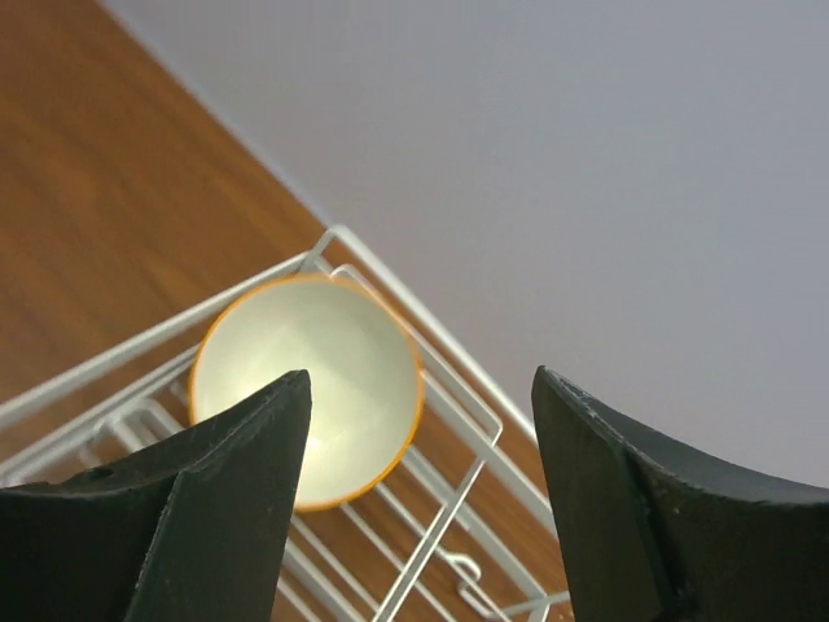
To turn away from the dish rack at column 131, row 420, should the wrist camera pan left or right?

right

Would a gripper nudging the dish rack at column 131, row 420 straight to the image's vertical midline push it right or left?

right

